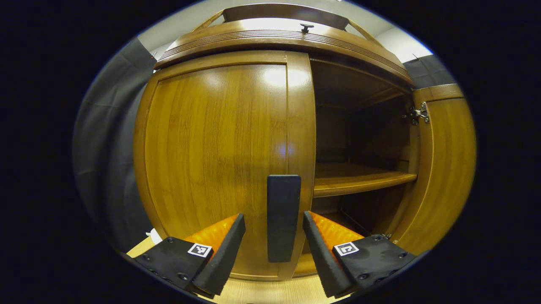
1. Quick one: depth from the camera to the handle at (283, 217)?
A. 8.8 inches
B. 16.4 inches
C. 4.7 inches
C
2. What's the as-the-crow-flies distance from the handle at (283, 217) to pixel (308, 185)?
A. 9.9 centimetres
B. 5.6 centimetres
B
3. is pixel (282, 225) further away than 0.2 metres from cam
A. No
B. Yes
A
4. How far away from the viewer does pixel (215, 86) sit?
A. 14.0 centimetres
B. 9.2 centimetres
A
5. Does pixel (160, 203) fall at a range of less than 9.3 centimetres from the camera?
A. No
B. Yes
A
